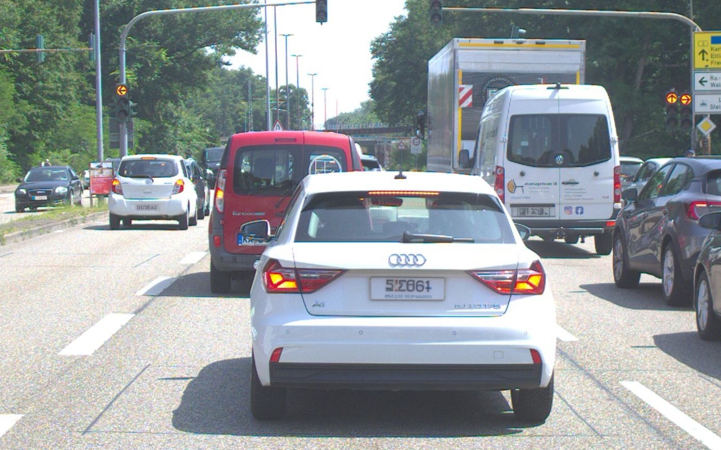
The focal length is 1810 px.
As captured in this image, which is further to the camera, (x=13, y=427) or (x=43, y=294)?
(x=43, y=294)

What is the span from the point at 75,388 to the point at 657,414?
3.70 meters

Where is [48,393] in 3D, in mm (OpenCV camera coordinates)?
(-1977, 1062, 11457)

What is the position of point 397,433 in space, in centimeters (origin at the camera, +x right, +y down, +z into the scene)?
(20, 114, 996)

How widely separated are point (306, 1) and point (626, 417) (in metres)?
44.3

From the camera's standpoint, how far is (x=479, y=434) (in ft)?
32.7

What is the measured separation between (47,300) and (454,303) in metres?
9.56

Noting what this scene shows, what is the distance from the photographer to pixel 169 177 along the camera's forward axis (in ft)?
119

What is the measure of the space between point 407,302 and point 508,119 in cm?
1924

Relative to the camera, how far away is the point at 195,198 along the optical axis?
3636cm

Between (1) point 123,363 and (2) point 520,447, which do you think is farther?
(1) point 123,363

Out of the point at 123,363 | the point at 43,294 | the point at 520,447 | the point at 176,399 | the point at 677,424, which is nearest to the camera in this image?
the point at 520,447

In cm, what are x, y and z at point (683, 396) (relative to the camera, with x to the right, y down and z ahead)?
(206, 109, 1162)

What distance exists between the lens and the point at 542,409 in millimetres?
9971

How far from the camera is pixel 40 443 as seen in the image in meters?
9.59

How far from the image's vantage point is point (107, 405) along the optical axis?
1096cm

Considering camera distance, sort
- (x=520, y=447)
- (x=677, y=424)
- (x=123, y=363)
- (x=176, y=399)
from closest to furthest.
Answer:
(x=520, y=447) → (x=677, y=424) → (x=176, y=399) → (x=123, y=363)

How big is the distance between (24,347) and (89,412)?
12.0ft

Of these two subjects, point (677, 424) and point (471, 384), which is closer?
point (471, 384)

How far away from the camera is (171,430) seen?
9.93 m

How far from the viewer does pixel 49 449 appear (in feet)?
30.5

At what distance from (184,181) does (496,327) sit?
1069 inches

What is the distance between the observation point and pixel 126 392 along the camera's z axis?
11.4m
